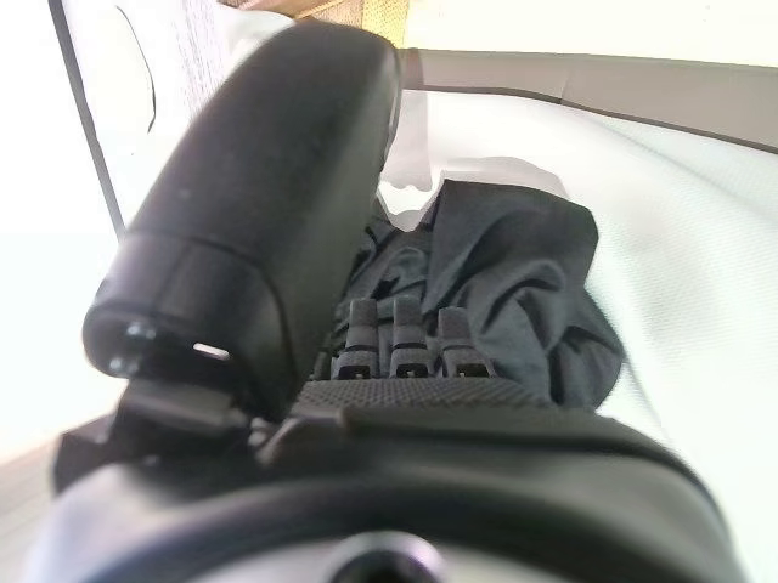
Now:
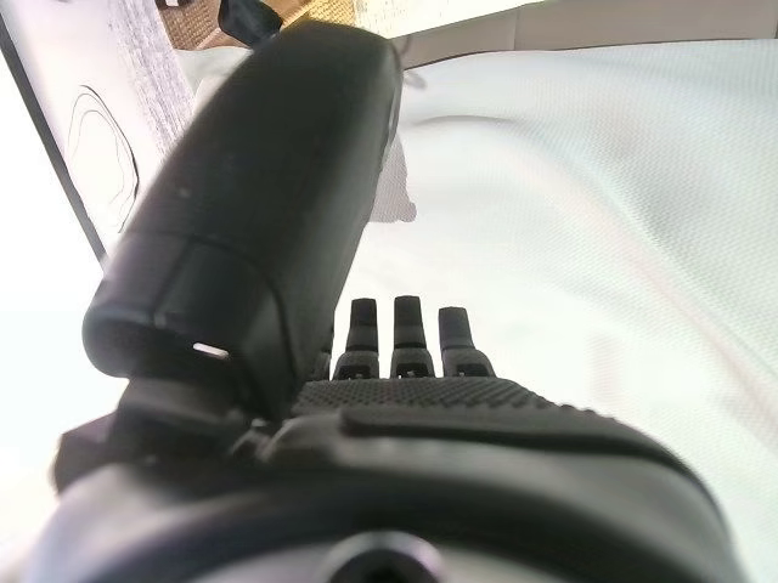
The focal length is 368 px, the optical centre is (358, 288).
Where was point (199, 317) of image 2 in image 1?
on the gripper
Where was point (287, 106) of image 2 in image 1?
on the gripper
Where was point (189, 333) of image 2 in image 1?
on the gripper
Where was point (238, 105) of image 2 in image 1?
on the gripper
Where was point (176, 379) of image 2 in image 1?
on the gripper
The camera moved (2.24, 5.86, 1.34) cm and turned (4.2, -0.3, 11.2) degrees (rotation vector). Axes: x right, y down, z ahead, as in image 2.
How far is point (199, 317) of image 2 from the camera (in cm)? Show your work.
In image 1: it moves with the camera, so can't triangulate
Depth by eye ≈ 4.7 cm
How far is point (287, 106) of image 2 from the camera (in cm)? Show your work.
In image 1: it moves with the camera, so can't triangulate
Depth by eye ≈ 6.5 cm
